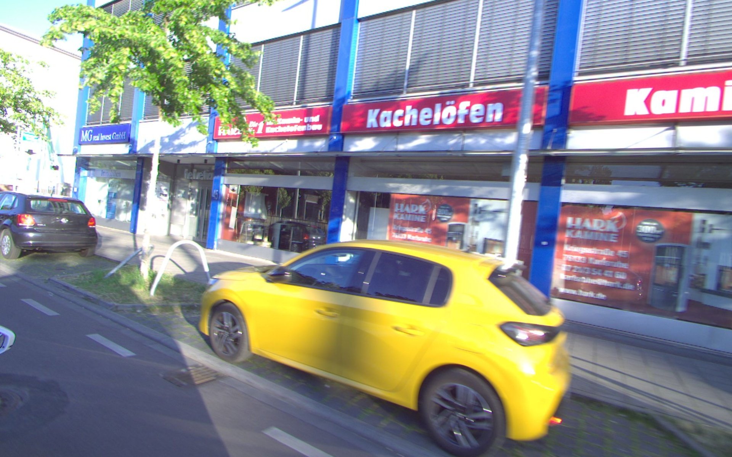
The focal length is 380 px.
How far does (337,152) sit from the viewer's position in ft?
31.8

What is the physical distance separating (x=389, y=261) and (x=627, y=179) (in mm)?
7445

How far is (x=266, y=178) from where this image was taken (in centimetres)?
1164

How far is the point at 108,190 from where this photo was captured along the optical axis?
56.4 ft

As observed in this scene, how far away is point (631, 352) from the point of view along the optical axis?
5596 millimetres

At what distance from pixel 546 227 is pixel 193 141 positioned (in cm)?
1154

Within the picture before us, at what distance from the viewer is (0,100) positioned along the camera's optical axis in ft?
38.3

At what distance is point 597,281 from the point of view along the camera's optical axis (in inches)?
275

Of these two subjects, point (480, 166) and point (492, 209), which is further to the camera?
point (480, 166)

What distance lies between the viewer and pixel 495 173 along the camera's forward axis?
364 inches

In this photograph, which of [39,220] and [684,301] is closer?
[684,301]

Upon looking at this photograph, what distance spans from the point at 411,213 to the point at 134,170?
46.1 ft

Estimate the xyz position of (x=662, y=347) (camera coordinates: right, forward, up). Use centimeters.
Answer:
(476, 607, -169)

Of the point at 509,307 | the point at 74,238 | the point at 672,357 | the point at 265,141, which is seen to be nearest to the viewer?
the point at 509,307

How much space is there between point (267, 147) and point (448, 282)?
9.27 meters

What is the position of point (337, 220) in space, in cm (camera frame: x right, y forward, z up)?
(-78, 995, 47)

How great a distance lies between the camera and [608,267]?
690cm

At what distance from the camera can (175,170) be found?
16451 millimetres

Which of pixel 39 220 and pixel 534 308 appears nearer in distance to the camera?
pixel 534 308

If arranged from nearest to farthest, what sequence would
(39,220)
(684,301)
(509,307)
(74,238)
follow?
(509,307) < (684,301) < (39,220) < (74,238)

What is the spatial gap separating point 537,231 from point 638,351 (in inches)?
101

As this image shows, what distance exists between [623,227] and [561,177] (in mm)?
1375

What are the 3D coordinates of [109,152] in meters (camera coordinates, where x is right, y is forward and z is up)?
(-11.14, 16.24, 3.58)
